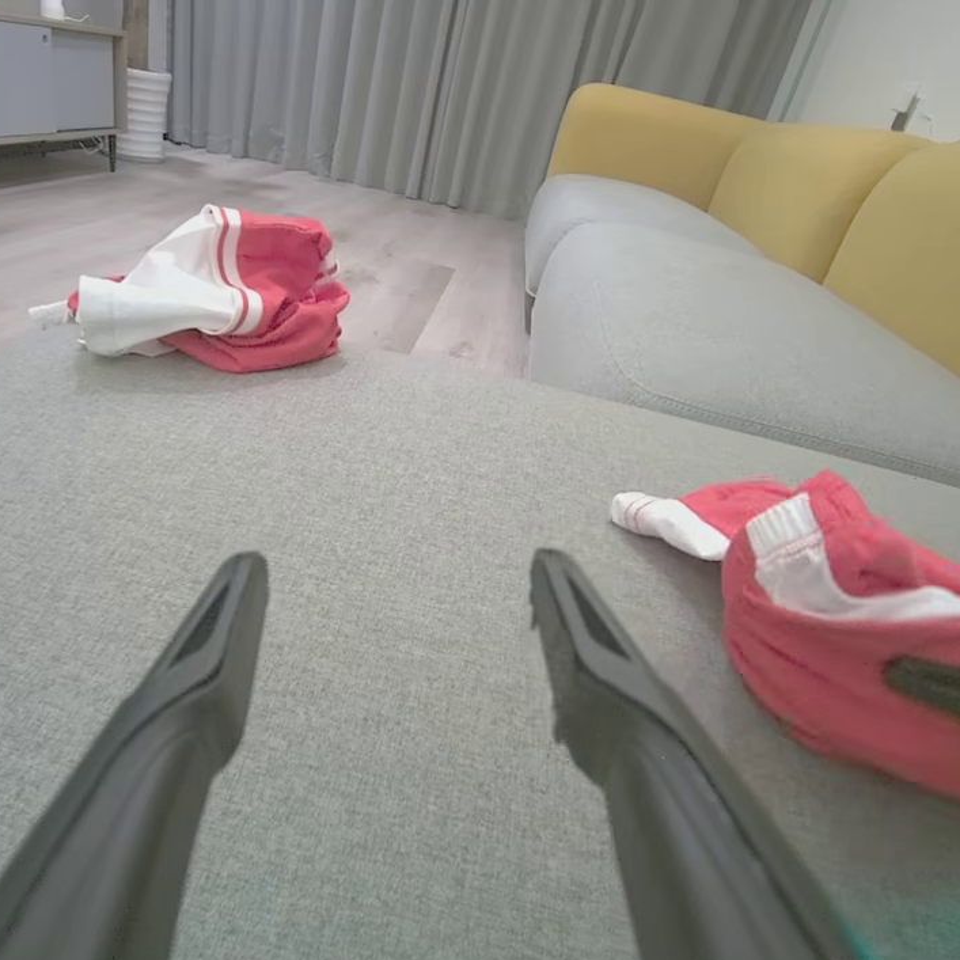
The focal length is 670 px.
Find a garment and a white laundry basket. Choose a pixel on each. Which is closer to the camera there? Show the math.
Garment: pixel (228, 296), depth ≈ 38.5 cm
White laundry basket: pixel (151, 83), depth ≈ 278.0 cm
Depths: 38.5 < 278.0
Closer: garment
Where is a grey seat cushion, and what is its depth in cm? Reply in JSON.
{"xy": [687, 330], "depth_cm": 76.3}
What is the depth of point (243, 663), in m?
0.09
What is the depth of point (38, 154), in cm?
270.2
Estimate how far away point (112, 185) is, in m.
2.46
